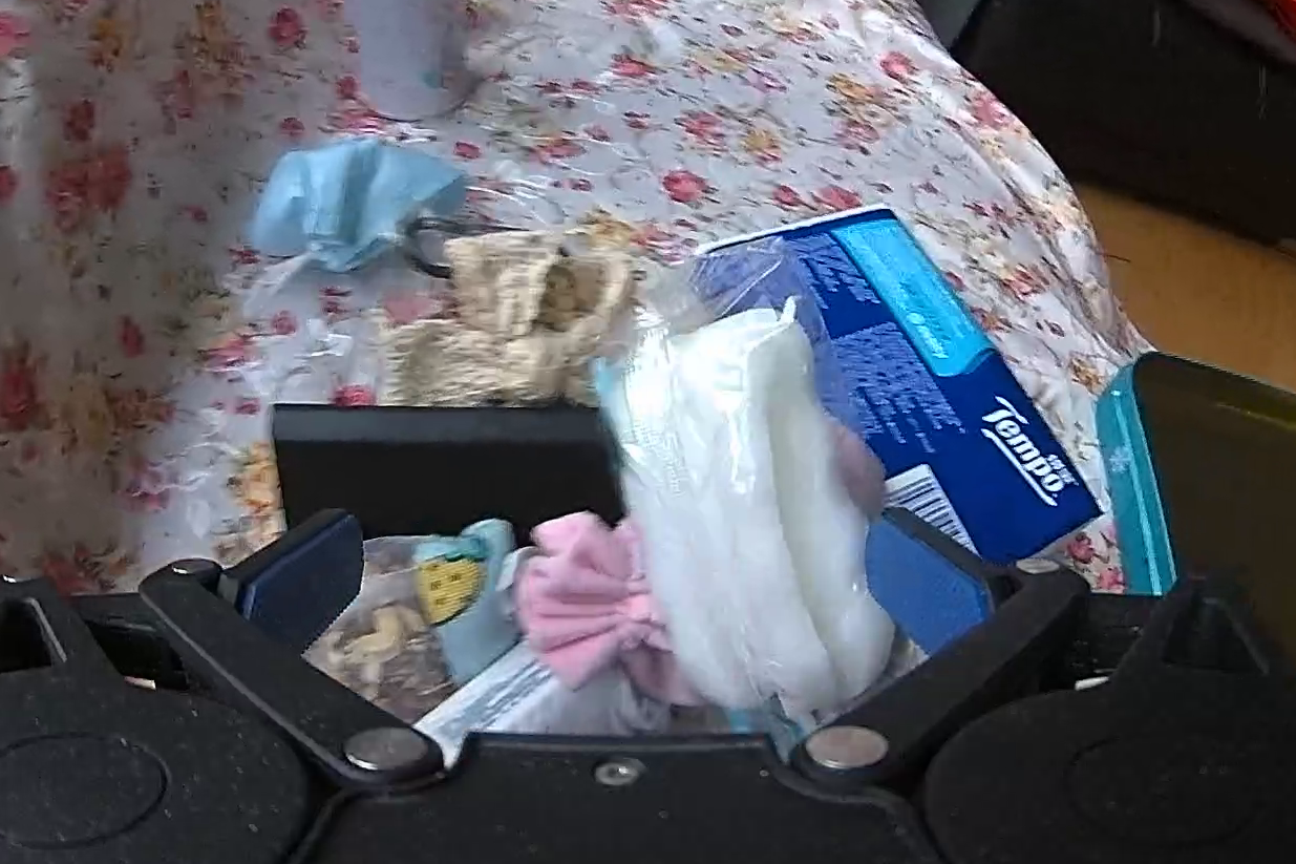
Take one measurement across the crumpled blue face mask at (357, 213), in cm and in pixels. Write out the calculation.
Real span ≈ 5.7 cm
Endpoints: (342, 273), (378, 137)
Apparent span = √((378 − 342)² + (273 − 137)²) = 141 px
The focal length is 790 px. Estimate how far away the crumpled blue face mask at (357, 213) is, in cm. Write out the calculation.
Depth = focal length × real span ÷ apparent span = 790 × 5.7 ÷ 141 = 31.9 cm
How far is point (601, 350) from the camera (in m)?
0.231
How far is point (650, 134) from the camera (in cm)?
40.1
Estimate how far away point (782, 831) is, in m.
0.051
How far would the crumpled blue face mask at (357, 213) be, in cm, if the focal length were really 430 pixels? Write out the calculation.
Depth = focal length × real span ÷ apparent span = 430 × 5.7 ÷ 141 = 17.4 cm
